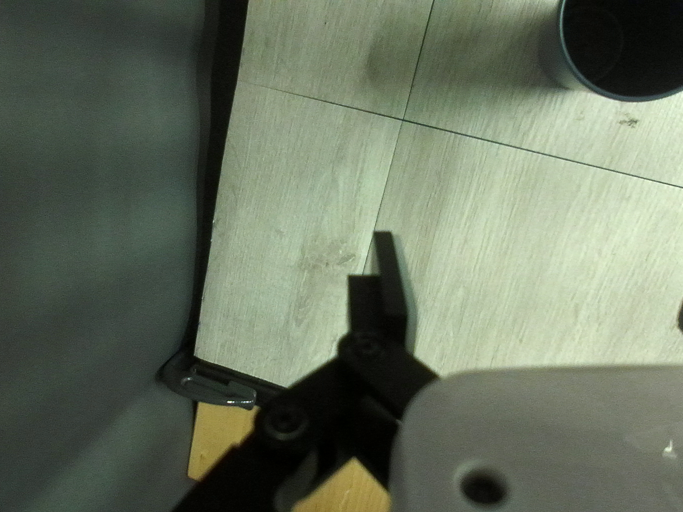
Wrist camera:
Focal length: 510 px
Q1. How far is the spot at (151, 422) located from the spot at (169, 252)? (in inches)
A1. 7.0

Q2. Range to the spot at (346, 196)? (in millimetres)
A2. 471

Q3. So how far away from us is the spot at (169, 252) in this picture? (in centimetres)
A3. 48.3

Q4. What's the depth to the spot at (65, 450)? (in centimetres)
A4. 40.8

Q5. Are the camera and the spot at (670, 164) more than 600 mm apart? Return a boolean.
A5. False

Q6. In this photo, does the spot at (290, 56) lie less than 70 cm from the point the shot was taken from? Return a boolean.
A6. True

